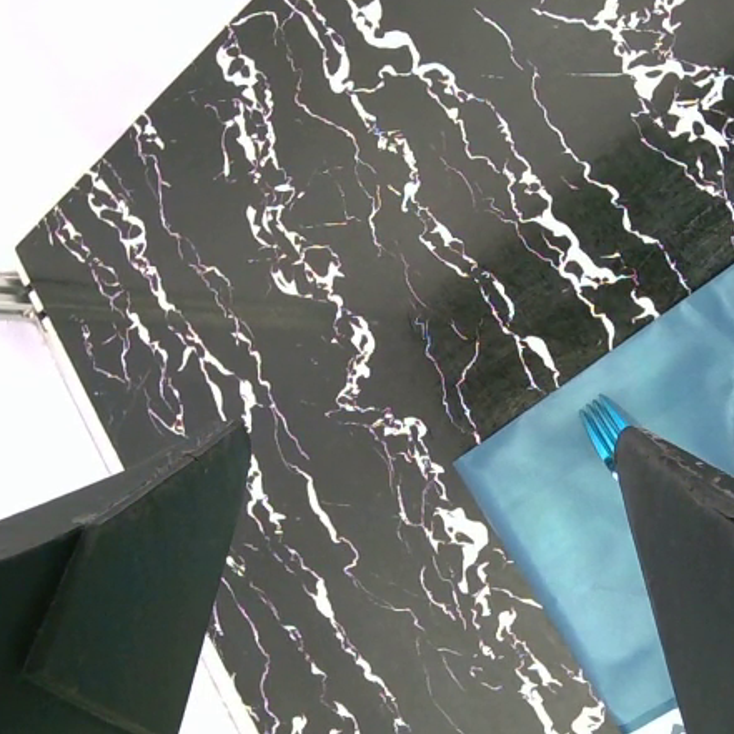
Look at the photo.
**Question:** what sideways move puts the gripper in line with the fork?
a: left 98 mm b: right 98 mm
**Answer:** b

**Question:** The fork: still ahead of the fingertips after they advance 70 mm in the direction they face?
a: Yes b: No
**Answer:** a

